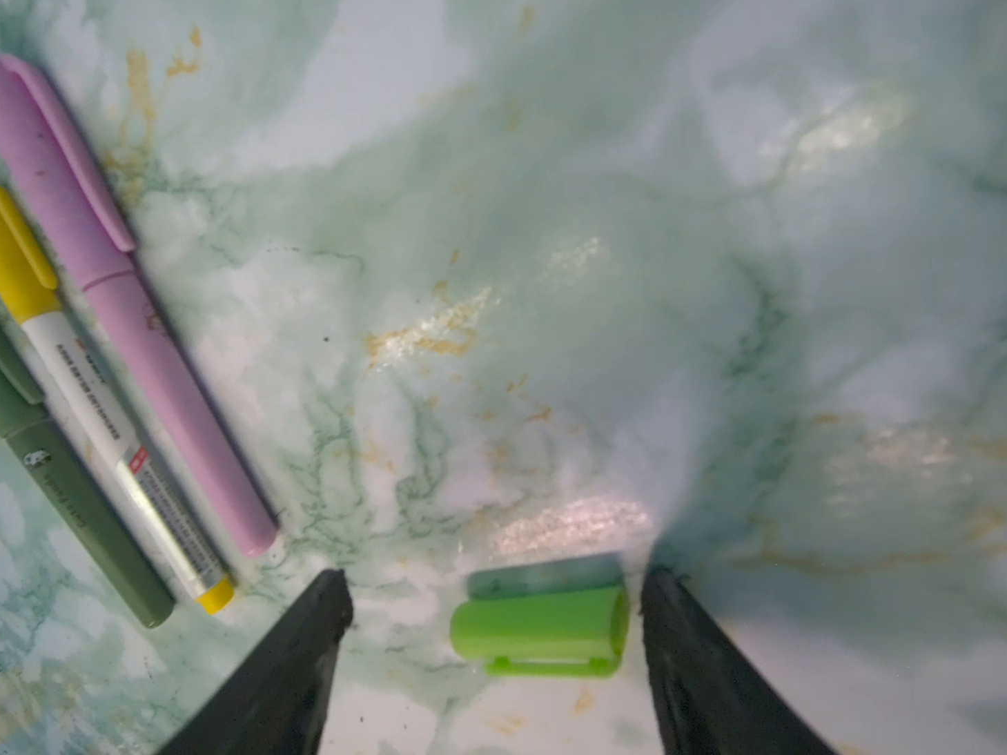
<question>To give the lime green pen cap at x=542, y=635 more sideways clearance from the pink pen at x=12, y=97, which way should the lime green pen cap at x=542, y=635 be slid in the image, right or left?</question>
<answer>right</answer>
<question>If y increases upward from the bottom of the image, is the y of the pink pen at x=12, y=97 minus the y of the lime green pen cap at x=542, y=635 positive or negative?</question>
<answer>positive</answer>
<question>Were the photo printed and hung upside down on a wall, which of the pink pen at x=12, y=97 or the lime green pen cap at x=542, y=635 would be seen nearer the ceiling?</question>
<answer>the lime green pen cap</answer>
